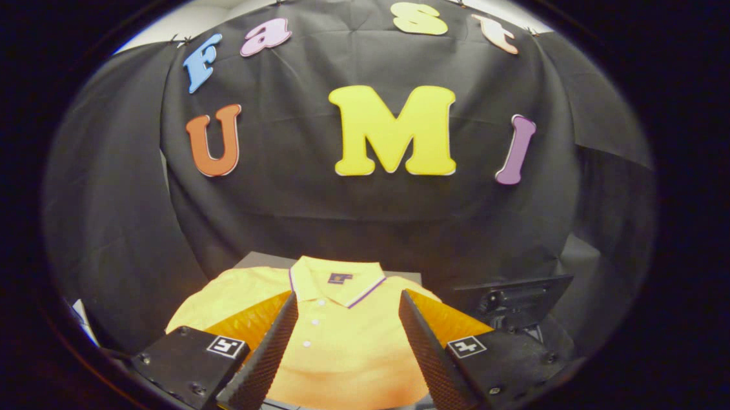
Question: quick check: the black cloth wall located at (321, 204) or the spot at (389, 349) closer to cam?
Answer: The spot at (389, 349)

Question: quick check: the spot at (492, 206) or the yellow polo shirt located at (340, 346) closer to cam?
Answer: The yellow polo shirt located at (340, 346)

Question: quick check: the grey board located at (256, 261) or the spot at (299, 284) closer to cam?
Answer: The spot at (299, 284)

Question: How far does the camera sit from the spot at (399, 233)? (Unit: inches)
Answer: 29.0 in

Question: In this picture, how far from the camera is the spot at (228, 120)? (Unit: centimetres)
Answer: 61.8 cm

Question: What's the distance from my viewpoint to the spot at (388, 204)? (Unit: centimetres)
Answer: 69.2 cm

